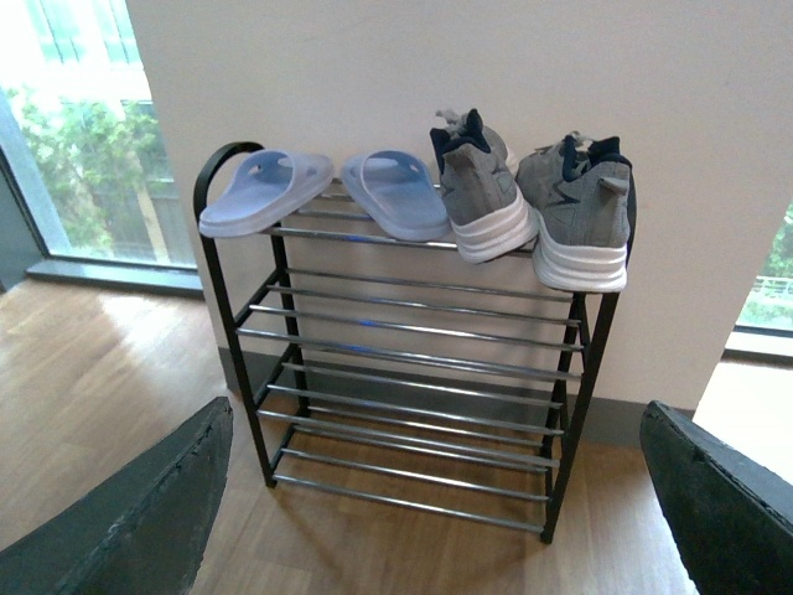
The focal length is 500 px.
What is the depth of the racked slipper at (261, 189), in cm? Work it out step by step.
Physical size ≈ 16.3 cm
Edges: (200, 229), (314, 155)
Size in the image = √((314 − 200)² + (229 − 155)²) = 136 px
Distance from the camera = focal length × physical size / size in the image = 500 × 16.3 / 136 = 59.9 cm
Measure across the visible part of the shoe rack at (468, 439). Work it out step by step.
Physical size ≈ 51.2 cm
Edges: (221, 318), (584, 417)
Size in the image = √((584 − 221)² + (417 − 318)²) = 376 px
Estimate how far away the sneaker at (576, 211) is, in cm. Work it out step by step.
Physical size ≈ 8.3 cm
Edges: (534, 210), (627, 214)
Size in the image = √((627 − 534)² + (214 − 210)²) = 93 px
Distance from the camera = focal length × physical size / size in the image = 500 × 8.3 / 93 = 44.6 cm
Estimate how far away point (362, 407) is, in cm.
98.4
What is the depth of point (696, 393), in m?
0.784
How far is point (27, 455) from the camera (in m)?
0.951
